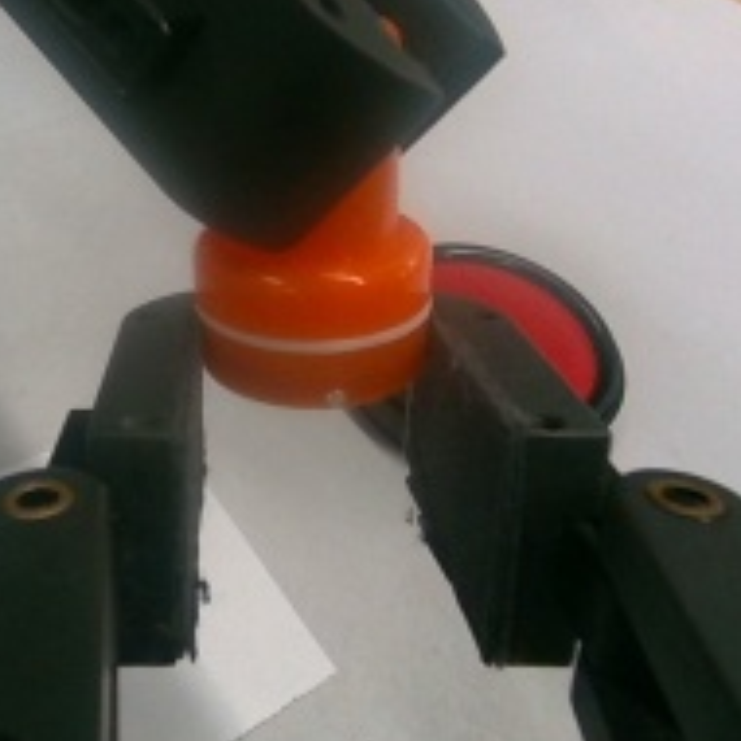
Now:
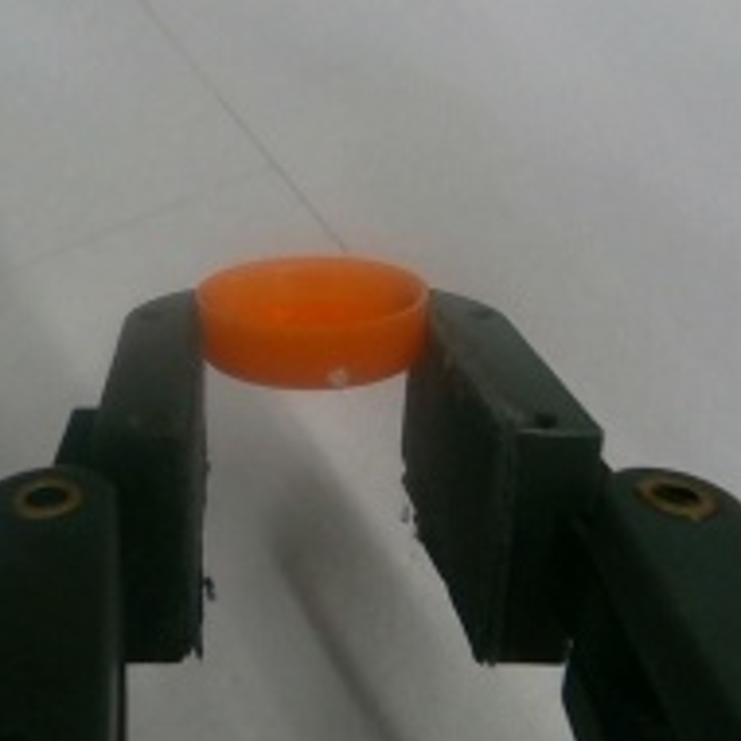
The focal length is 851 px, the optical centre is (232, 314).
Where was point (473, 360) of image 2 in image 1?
on the gripper
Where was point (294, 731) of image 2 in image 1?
[107, 334]
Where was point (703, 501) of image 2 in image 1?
on the gripper
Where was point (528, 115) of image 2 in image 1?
hidden
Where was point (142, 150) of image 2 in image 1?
[39, 97]
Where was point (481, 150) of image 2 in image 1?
hidden
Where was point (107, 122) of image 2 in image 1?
[17, 82]
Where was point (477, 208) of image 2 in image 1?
hidden
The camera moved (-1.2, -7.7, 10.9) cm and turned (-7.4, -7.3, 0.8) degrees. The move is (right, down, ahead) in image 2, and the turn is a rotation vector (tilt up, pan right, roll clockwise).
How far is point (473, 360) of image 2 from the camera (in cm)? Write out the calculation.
Same point in image 1: it moves with the camera, so can't triangulate
Estimated depth ≈ 8.0 cm
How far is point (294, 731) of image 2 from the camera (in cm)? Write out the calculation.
Same point in image 1: (107, 334)
Lens distortion: small
Without the rotation = (107, 334) rotated by (7.4, 7.3, -0.8) degrees = (216, 225)
Shift in y = 225 - 731 = -506 px
Pixels from centre = 225 - 314 = -89 px
Depth = (focal length * move down - pixels from centre * move ahead) / shift = (851 * (-7.7) - (-89) * 10.9) / (-506) = (-6552.7 - (-970.1)) / (-506) = -5582.6 / (-506) = 11.0 cm
